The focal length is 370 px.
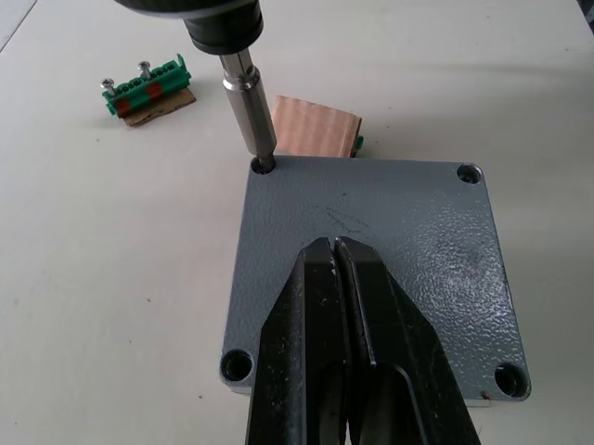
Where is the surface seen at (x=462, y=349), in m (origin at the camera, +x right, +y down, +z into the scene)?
(0.042, 0.032, 0.091)

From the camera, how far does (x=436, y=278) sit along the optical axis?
100 mm

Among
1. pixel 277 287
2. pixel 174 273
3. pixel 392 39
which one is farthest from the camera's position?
pixel 392 39

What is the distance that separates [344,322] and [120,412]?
0.376 ft

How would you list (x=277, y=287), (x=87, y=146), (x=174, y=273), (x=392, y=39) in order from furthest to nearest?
(x=392, y=39) → (x=87, y=146) → (x=174, y=273) → (x=277, y=287)

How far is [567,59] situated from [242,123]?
23.6cm

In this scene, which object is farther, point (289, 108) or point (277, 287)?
point (289, 108)

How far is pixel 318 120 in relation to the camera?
7.00 inches

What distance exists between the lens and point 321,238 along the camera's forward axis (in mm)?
102

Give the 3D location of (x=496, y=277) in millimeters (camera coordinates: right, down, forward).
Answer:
(55, 16, 101)

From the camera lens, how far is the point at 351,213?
0.360 feet

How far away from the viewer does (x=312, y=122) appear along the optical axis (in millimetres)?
179

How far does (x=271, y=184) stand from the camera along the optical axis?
11.4 centimetres

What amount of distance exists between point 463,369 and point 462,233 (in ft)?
0.126

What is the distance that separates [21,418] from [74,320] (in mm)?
37

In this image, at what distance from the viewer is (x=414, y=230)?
0.352ft

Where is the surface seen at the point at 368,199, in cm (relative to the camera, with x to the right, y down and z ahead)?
(2.1, -0.7, 11.2)

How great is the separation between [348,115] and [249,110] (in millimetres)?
88

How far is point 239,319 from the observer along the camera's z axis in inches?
3.71

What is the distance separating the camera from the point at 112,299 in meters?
0.156

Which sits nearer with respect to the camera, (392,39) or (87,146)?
(87,146)

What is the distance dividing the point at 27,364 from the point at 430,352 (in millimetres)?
157
